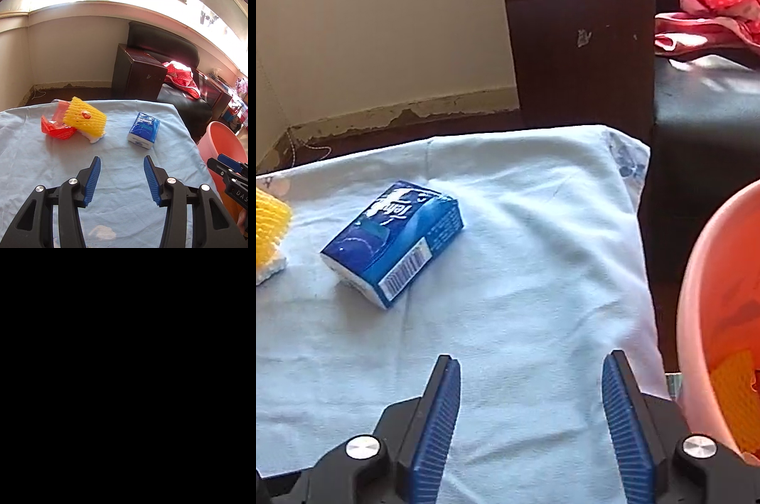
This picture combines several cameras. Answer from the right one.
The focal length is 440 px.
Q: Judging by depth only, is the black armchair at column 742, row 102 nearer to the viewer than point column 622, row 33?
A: no
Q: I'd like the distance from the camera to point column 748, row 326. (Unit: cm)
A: 28.0 centimeters
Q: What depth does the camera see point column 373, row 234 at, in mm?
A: 242 millimeters
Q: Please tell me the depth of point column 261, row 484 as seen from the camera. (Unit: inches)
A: 2.6 inches
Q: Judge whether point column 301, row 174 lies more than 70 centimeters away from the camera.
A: no
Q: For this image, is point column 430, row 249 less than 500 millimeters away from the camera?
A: yes
